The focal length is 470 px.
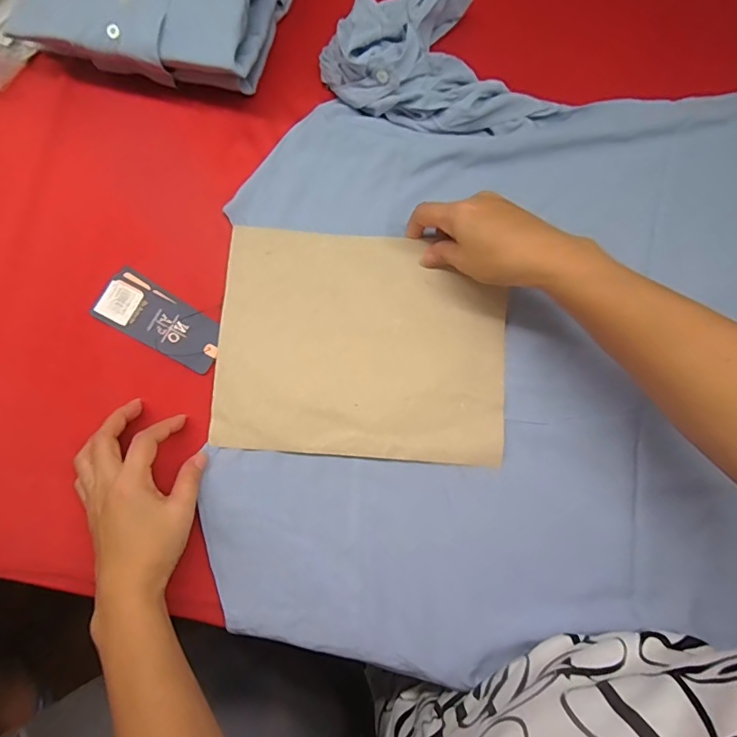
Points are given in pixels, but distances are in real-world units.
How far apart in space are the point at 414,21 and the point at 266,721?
107.6 centimetres

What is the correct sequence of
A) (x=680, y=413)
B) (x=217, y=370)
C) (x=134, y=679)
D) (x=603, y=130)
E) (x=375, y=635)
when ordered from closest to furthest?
1. (x=134, y=679)
2. (x=680, y=413)
3. (x=375, y=635)
4. (x=217, y=370)
5. (x=603, y=130)

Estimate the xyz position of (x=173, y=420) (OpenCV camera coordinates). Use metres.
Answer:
(-0.161, 0.044, 0.376)

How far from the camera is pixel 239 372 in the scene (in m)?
0.404

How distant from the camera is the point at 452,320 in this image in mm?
425

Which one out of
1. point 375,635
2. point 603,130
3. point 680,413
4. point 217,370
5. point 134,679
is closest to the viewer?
point 134,679

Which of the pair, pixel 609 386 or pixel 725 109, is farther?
pixel 725 109

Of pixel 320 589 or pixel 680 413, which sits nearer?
pixel 680 413

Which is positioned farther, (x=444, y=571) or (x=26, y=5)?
(x=26, y=5)

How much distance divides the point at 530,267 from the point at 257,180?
263 mm

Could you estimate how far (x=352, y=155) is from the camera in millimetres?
462

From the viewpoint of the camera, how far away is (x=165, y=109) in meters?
0.466

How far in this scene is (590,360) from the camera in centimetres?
42.1

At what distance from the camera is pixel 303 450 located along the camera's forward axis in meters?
0.390

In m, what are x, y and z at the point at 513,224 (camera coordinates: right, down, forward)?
(0.108, -0.107, 0.363)

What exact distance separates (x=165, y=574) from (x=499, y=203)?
371mm

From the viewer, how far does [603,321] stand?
13.15 inches

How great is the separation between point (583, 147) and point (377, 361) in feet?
0.984

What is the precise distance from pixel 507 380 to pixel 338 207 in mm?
232

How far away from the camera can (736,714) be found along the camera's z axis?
193mm

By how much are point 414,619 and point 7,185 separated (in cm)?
54.1

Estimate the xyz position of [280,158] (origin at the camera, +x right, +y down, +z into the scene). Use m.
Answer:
(-0.084, -0.198, 0.454)

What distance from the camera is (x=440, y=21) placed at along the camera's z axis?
1.658ft
